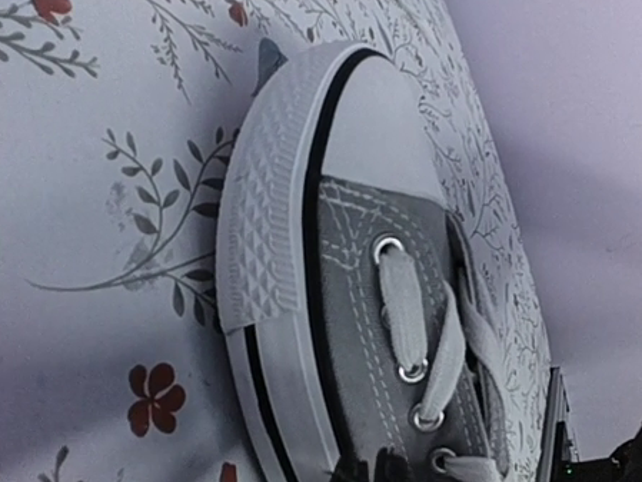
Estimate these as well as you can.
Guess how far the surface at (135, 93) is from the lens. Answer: 113mm
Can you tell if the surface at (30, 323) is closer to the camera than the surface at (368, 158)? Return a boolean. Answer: true
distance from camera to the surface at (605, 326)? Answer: 590mm
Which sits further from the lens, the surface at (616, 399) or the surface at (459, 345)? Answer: the surface at (616, 399)
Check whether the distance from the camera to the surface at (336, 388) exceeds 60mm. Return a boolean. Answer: true
